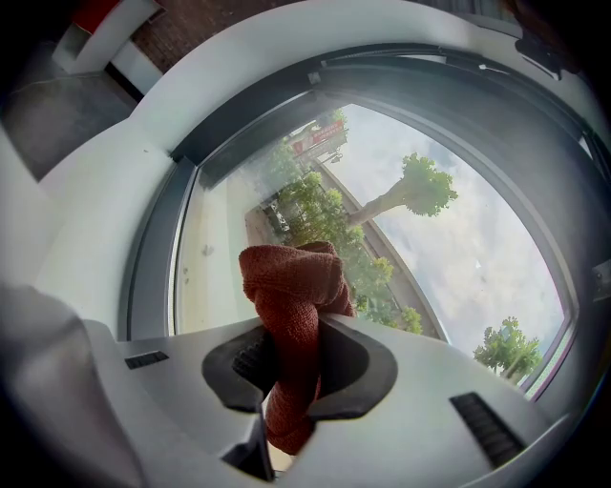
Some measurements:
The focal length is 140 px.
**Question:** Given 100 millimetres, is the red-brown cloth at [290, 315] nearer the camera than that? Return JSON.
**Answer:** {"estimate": true}

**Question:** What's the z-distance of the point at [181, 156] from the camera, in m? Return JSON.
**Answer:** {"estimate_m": 0.436}

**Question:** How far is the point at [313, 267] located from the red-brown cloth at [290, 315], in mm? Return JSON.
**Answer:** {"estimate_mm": 31}

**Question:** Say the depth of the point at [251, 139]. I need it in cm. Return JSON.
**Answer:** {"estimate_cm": 50.7}

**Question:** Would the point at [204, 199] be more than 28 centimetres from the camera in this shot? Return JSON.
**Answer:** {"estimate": true}

